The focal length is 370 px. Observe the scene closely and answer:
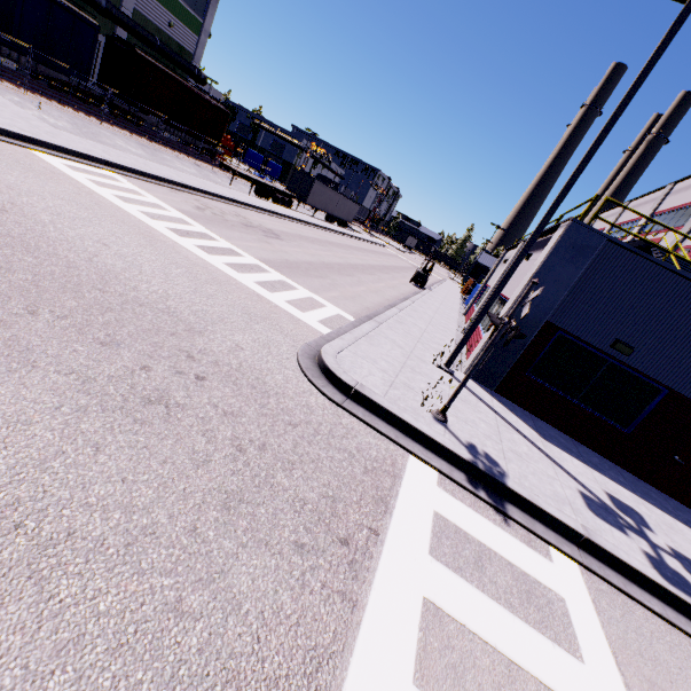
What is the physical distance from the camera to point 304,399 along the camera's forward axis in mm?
5813

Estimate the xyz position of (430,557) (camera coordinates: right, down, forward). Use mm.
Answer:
(951, 2391, 4121)

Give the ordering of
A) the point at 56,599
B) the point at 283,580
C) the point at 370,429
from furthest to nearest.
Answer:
the point at 370,429 > the point at 283,580 > the point at 56,599

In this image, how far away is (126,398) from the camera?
4.00 metres

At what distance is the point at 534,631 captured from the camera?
391 centimetres

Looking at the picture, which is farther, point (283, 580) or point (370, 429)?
point (370, 429)

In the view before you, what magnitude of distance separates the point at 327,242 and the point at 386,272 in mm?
5142

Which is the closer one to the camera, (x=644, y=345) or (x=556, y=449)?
(x=556, y=449)

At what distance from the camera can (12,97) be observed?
16541 millimetres

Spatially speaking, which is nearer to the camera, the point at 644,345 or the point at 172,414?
the point at 172,414

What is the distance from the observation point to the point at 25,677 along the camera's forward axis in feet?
6.27

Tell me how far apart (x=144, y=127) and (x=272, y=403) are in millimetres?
37545

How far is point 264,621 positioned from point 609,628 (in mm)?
4502

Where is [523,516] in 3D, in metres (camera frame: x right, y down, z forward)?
(2.78, 2.68, 5.77)

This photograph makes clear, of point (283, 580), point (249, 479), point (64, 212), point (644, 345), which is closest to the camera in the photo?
point (283, 580)

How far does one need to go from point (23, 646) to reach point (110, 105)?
35.0 m

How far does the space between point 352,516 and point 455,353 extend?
23.0 ft

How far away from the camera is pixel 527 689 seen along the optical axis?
3.28 meters

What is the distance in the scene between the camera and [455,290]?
148 feet

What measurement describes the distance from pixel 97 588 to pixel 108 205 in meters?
10.1

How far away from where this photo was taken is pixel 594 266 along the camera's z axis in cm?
972

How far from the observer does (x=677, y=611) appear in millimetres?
5519

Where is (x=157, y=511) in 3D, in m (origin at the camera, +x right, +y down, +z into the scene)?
(-1.59, 1.40, 3.05)
